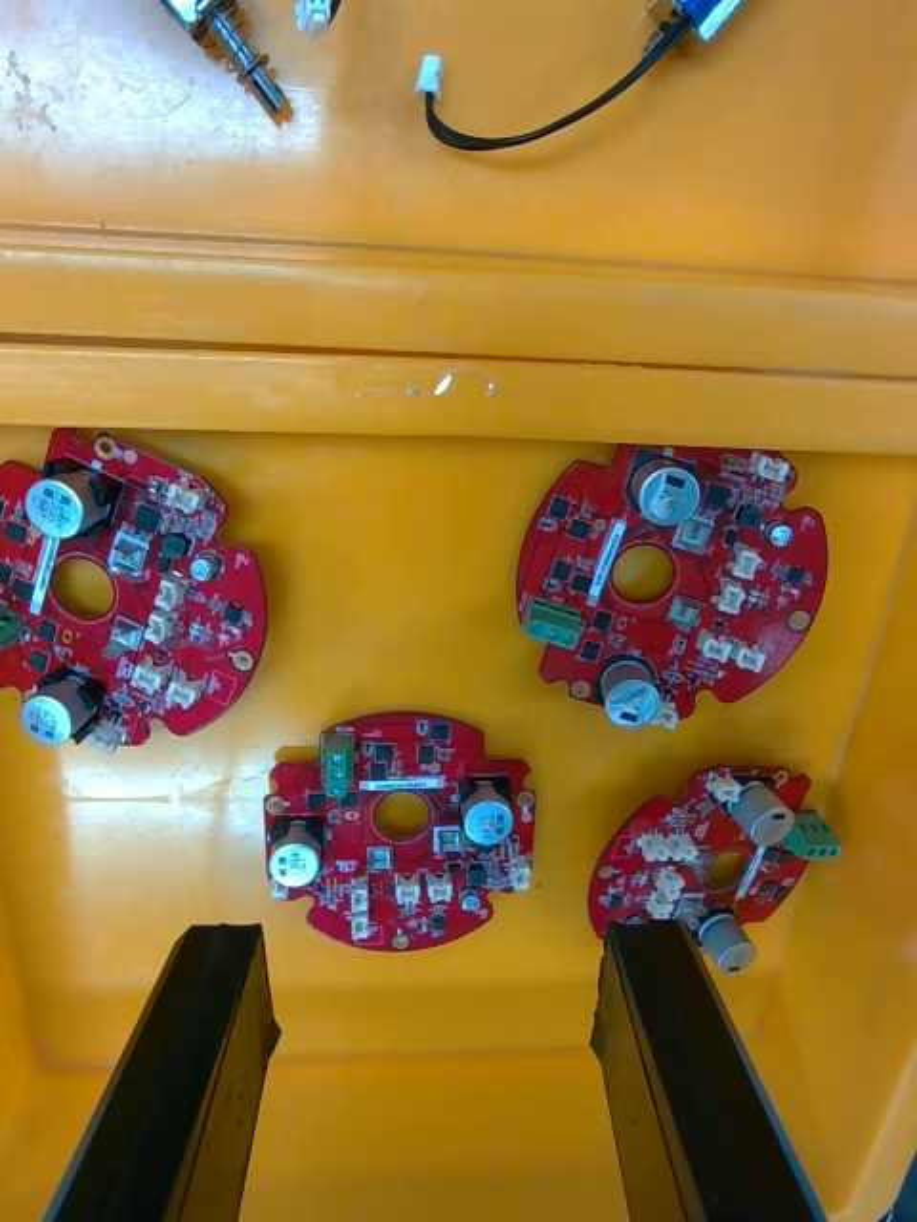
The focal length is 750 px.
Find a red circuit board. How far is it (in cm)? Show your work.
Position in the image: (440, 760)
Endpoints: (266, 833), (533, 833)
Span in pixels = 533 - 266 = 267 px
Physical span ~ 9.1 cm
Distance = focal length * physical span / span in pixels = 750 * 9.1 / 267 = 25.6 cm
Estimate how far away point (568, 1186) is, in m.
0.280
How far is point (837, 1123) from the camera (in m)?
0.273
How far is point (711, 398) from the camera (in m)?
0.149
